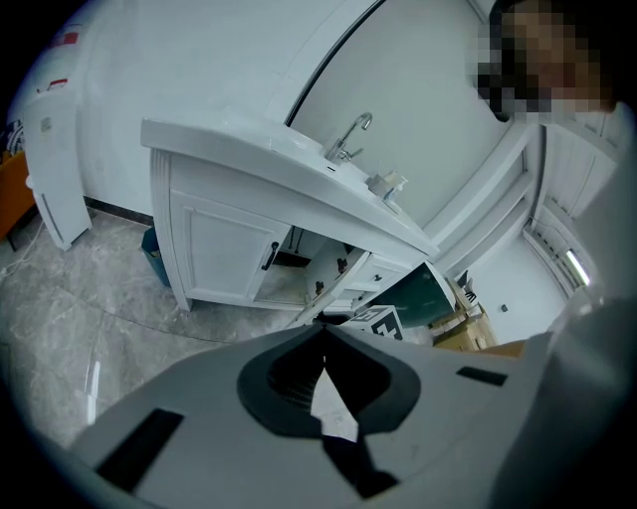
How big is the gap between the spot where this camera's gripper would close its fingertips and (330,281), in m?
0.536

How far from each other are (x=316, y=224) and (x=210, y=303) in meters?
0.724

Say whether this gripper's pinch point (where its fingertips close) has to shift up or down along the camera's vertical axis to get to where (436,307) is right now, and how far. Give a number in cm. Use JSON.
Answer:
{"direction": "down", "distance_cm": 29.7}

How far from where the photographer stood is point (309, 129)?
66.2 centimetres

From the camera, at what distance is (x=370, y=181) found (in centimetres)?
75.2

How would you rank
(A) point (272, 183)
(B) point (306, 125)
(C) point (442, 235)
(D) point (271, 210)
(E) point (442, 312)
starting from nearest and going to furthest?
(A) point (272, 183)
(D) point (271, 210)
(B) point (306, 125)
(E) point (442, 312)
(C) point (442, 235)

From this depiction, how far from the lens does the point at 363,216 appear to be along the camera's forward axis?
13.89 inches

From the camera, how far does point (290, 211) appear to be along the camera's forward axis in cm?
33.0

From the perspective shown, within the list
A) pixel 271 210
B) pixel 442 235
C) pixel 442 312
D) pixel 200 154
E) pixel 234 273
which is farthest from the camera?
pixel 442 235

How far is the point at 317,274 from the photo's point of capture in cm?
76.1

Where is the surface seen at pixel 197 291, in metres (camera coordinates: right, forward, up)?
(-0.478, 0.477, -0.150)

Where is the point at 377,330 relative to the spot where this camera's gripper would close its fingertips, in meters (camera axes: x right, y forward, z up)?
(0.072, 0.083, -0.057)

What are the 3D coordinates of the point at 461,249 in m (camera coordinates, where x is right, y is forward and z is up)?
(2.063, 1.742, 0.061)

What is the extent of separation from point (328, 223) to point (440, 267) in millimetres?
2448

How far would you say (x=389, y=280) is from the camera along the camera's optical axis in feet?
2.269

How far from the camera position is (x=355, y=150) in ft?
2.569

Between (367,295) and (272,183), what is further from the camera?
(367,295)

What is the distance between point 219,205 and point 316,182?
211 mm

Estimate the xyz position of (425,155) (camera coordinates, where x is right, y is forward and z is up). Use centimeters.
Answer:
(75.1, 84.2, 70.6)

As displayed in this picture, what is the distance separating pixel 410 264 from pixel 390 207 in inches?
11.96

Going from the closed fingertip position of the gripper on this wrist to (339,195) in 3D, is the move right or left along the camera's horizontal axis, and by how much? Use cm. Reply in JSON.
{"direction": "right", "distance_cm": 3.1}

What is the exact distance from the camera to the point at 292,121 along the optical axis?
0.615 meters

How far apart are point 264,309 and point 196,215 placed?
2.202 feet

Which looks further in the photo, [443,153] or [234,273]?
[443,153]

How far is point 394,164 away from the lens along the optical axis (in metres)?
0.877

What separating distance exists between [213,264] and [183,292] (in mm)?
249
